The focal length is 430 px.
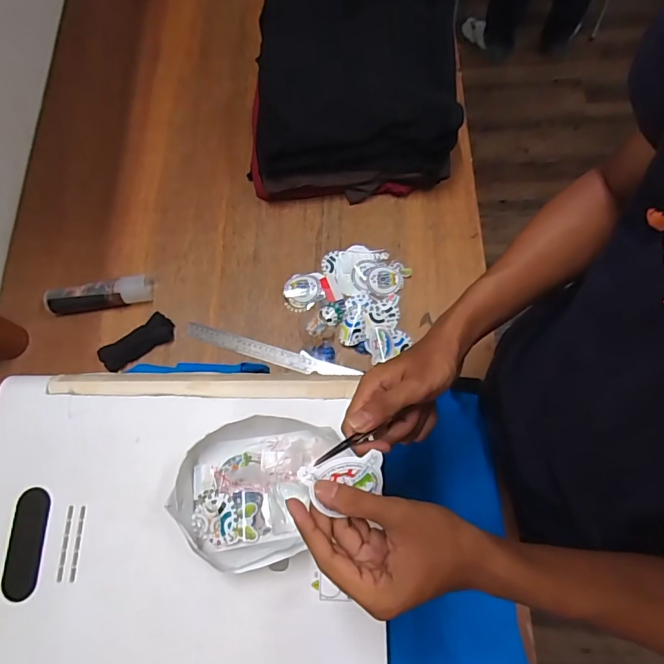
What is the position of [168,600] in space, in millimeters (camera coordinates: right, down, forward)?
(-183, 301, 480)

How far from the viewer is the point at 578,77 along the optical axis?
1.867m

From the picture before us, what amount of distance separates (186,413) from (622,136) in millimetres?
1937

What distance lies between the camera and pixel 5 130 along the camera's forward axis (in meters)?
0.795

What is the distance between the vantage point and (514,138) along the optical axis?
179.5cm

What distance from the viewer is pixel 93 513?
0.513m

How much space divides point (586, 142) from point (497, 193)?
0.422m

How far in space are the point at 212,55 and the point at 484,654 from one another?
1.221 meters

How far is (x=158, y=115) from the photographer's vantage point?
0.888 meters

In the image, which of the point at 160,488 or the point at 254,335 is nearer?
the point at 160,488

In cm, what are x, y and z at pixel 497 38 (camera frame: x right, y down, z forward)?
(72.1, -127.7, 191.2)

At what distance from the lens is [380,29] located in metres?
1.096

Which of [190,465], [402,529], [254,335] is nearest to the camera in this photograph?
[402,529]

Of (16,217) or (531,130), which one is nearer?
(16,217)

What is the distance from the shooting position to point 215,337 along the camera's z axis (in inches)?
29.54

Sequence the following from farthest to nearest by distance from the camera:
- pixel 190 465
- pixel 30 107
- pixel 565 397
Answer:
pixel 30 107 > pixel 190 465 > pixel 565 397

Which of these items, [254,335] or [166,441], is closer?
[166,441]

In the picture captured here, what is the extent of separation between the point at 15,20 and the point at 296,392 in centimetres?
83.0

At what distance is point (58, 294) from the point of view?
75.2 cm

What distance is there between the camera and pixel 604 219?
1.319 ft

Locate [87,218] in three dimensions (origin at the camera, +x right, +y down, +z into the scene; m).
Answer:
(-0.466, -0.216, 0.822)

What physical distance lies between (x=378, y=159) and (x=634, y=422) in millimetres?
579

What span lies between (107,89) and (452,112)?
68.1cm
